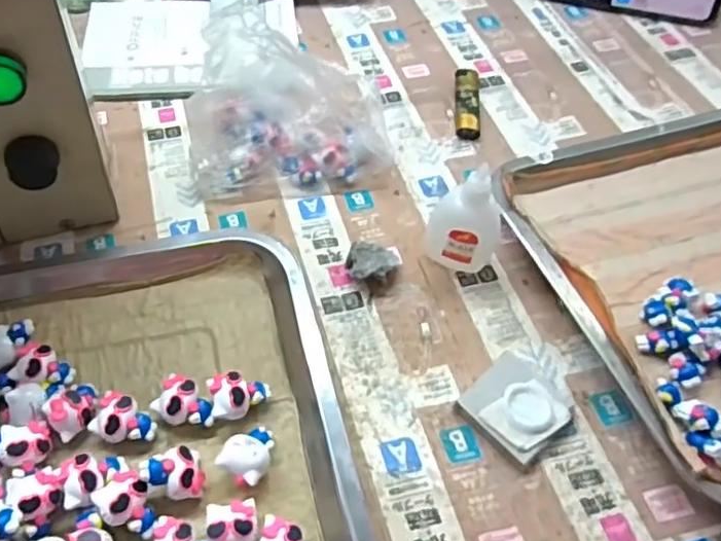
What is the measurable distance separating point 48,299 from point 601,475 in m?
0.349

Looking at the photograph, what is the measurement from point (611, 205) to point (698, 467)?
7.98 inches

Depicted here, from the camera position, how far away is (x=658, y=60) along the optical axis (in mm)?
611

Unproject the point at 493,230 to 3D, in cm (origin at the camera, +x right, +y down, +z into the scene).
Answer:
(8.4, -2.7, 43.4)

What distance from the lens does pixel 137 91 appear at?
0.532 meters

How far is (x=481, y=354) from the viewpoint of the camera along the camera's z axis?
428mm

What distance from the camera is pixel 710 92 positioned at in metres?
0.593

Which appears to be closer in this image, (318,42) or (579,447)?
(579,447)

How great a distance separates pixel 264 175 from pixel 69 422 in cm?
22.7

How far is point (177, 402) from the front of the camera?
14.22 inches

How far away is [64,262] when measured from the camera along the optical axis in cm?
43.1

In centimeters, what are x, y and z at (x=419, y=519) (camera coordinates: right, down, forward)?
(2.9, 13.1, 36.3)

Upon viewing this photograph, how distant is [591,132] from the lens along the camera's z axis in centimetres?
55.2

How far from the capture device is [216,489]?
35.5 cm

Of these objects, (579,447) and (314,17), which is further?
(314,17)

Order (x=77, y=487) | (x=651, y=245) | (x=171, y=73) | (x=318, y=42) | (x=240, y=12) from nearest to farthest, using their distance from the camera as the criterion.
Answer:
1. (x=77, y=487)
2. (x=240, y=12)
3. (x=651, y=245)
4. (x=171, y=73)
5. (x=318, y=42)

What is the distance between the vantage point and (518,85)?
0.581 m

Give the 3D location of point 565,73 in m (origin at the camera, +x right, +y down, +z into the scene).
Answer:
(0.179, -0.176, 0.595)

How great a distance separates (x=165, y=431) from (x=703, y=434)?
299mm

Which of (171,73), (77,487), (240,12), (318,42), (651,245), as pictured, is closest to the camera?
(77,487)

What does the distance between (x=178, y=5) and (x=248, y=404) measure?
16.50 inches

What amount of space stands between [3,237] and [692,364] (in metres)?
0.450

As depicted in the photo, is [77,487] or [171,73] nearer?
[77,487]
